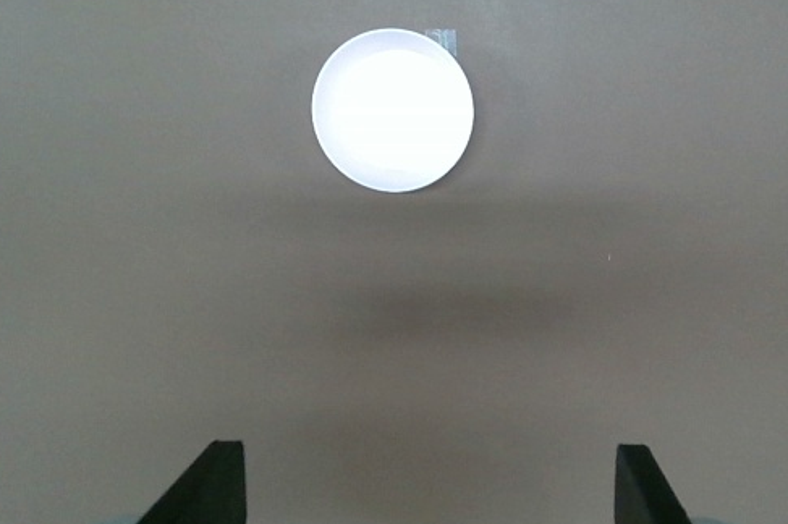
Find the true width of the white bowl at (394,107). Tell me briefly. Looks like 0.120 m.
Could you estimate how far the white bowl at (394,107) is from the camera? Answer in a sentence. I'd estimate 0.499 m.
